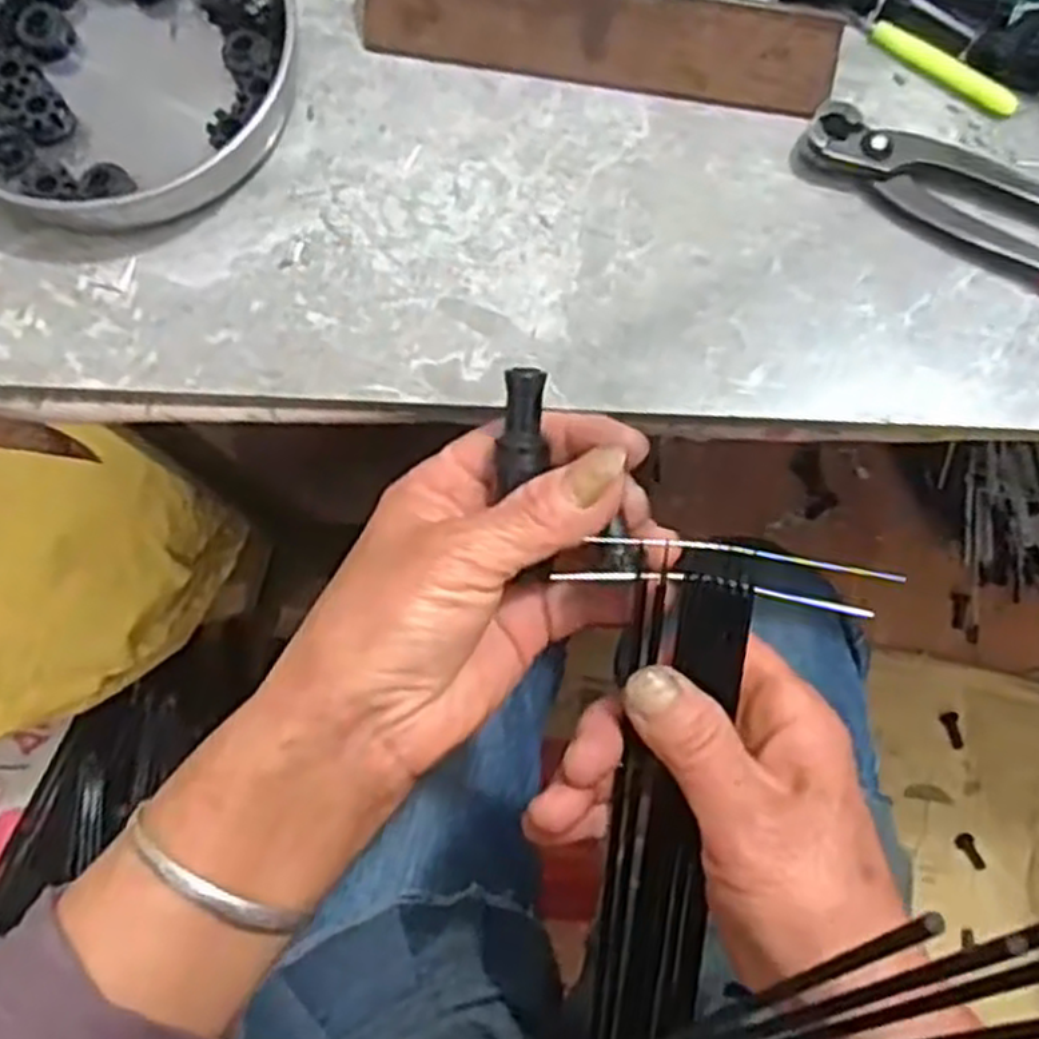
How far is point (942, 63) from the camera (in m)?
0.38
